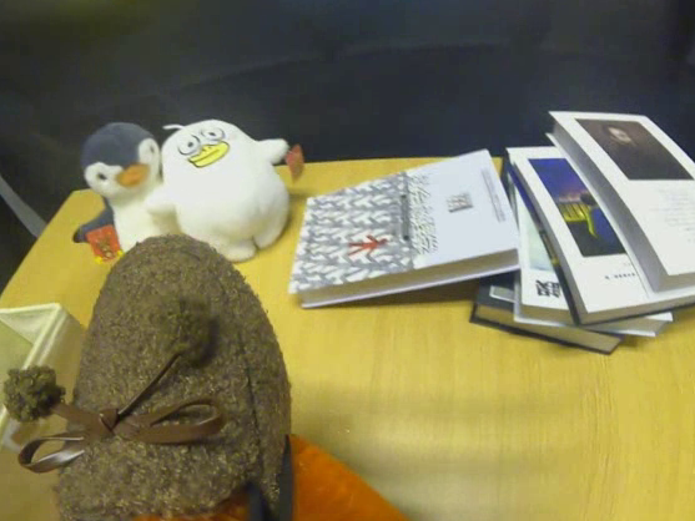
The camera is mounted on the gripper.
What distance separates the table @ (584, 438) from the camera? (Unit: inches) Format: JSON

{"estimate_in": 12.3}

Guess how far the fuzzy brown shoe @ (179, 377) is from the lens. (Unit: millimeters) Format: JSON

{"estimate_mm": 114}

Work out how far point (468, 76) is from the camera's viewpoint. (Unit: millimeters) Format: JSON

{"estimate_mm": 609}

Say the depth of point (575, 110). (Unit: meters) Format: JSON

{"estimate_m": 0.614}

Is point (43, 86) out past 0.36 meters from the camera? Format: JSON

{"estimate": true}

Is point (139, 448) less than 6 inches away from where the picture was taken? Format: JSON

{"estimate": true}

